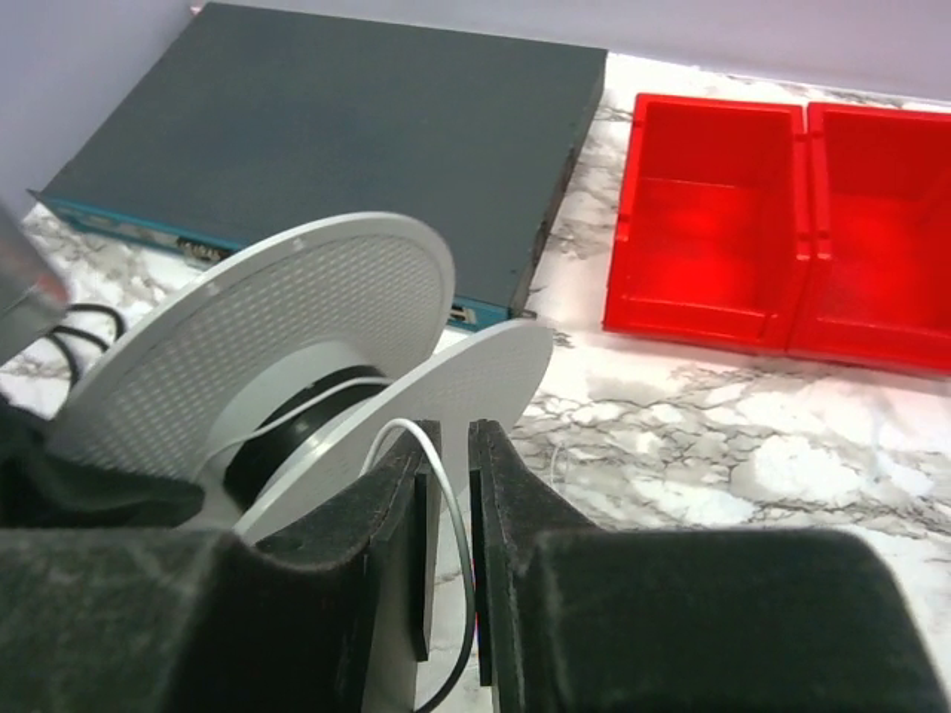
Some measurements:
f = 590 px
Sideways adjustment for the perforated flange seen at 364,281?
3.9 centimeters to the left
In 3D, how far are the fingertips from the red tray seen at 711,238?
38.5 centimeters
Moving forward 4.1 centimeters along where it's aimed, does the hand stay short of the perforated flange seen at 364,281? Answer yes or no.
Yes
